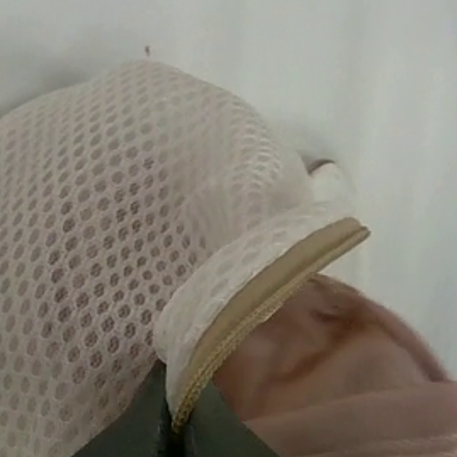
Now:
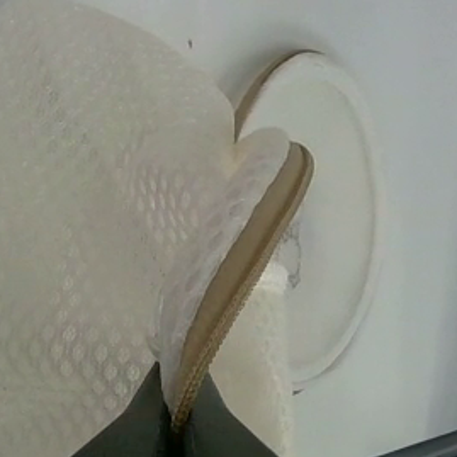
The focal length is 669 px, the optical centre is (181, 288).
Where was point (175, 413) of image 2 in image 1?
on the gripper
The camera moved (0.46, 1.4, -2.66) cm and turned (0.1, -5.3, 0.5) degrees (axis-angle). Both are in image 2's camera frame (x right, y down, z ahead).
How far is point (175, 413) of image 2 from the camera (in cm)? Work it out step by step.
Same point in image 1: it moves with the camera, so can't triangulate
Estimated depth ≈ 11.0 cm
